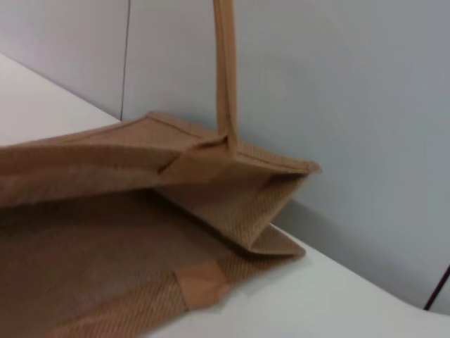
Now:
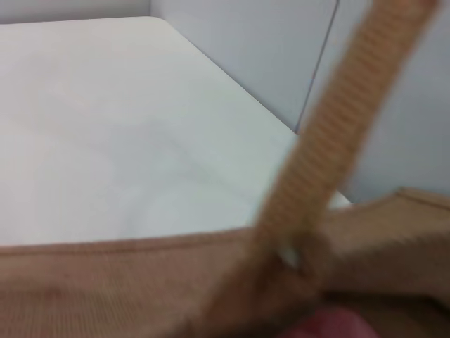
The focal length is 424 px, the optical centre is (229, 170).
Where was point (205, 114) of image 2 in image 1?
[24, 116]
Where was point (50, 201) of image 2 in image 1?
out of view
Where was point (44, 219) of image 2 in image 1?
out of view
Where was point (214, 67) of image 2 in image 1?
[35, 78]
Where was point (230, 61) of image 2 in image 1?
[49, 71]
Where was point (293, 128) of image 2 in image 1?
[119, 122]
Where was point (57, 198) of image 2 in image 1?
out of view
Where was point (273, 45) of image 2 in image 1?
[85, 46]
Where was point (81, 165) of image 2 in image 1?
out of view
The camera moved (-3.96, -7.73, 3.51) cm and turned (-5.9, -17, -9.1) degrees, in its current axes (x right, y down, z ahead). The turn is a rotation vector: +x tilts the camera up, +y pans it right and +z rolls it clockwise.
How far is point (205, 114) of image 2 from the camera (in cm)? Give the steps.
Match in image 1: (24, 116)
Lens distortion: small
Corrected for the turn = (24, 116) rotated by (5.9, 17, 9.1) degrees = (174, 57)
Shift in y = 57 - 114 = -57 px
Pixels from centre = 57 - 170 = -113 px
Depth = (focal length * move down - pixels from centre * move ahead) / shift = (424 * (-7.73) - (-113) * 3.51) / (-57) = (-3277.52 - (-396.63)) / (-57) = -2880.89 / (-57) = 50.5 cm
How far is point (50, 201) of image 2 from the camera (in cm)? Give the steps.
Match in image 1: out of view, so can't triangulate
Estimated depth ≈ 35.9 cm
